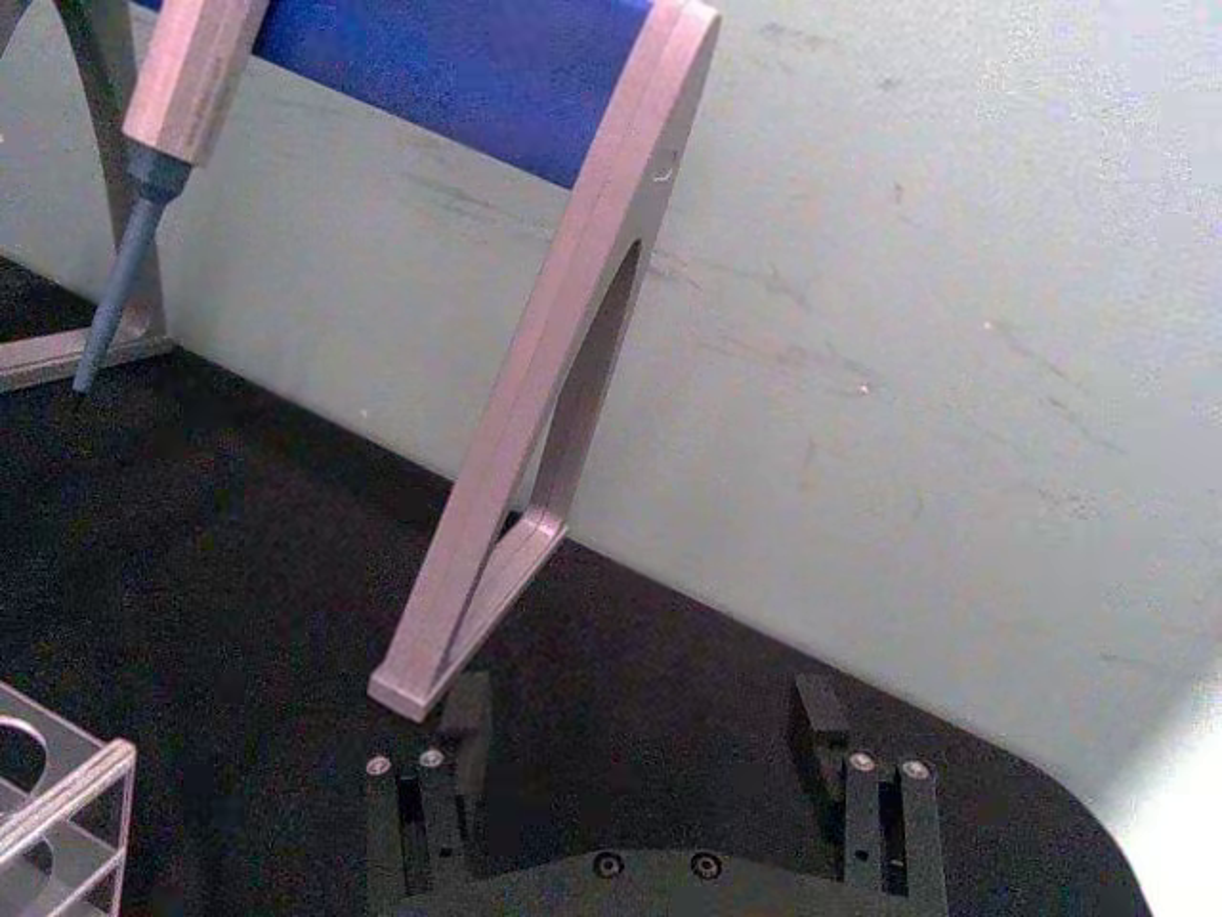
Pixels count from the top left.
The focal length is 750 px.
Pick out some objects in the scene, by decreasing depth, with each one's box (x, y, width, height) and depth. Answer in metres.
- pink metal stand: [0, 0, 172, 392]; 0.348 m
- pink metal stand: [369, 0, 351, 720]; 0.266 m
- blue panel: [256, 0, 393, 187]; 0.261 m

